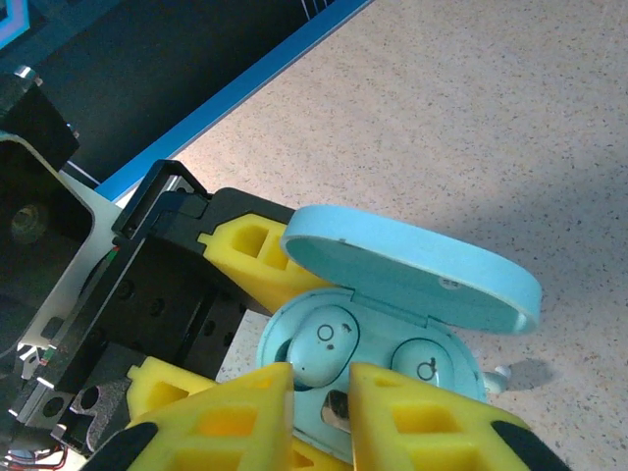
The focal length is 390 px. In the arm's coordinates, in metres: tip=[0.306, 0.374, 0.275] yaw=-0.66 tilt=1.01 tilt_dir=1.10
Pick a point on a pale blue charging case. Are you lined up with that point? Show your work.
Pale blue charging case: at (411, 265)
Spot straight below the gripper: (321, 382)
Error right in the picture ≈ 0.025 m
Error up in the picture ≈ 0.015 m
Picture right, in the arm's axes = (cos(yaw), sin(yaw)) = (cos(-0.66), sin(-0.66)) = (0.790, -0.613)
Picture up, in the arm's axes = (-sin(yaw), cos(yaw)) = (0.613, 0.790)
Move = error right × picture right + error up × picture up = 0.025 × (0.790, -0.613) + 0.015 × (0.613, 0.790) = (0.029, -0.003) m
Target = tip + move = (0.306, 0.374) + (0.029, -0.003) = (0.335, 0.371) m
Distance to move = √(0.029² + (-0.003)²) = 0.029 m
Lined up (within 0.02 m)? 0.029 ≥ 0.02, so no
